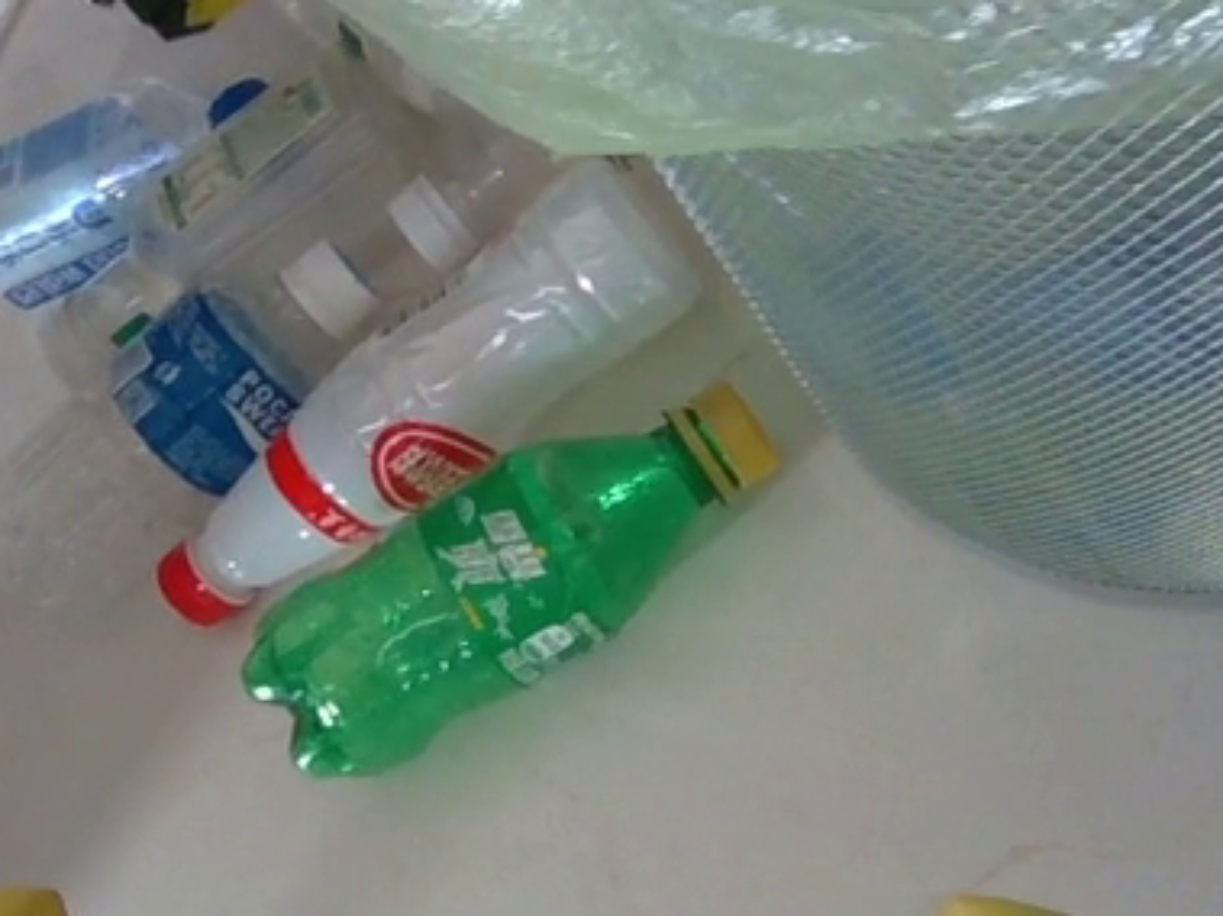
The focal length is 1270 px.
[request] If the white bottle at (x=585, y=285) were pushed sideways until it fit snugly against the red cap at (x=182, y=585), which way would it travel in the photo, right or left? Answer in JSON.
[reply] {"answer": "left"}
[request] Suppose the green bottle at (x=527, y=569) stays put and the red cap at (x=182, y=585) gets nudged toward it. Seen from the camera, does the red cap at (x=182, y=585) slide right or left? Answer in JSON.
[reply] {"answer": "right"}
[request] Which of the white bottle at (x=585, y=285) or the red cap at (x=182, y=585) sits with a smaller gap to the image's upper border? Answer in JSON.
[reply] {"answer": "the white bottle"}
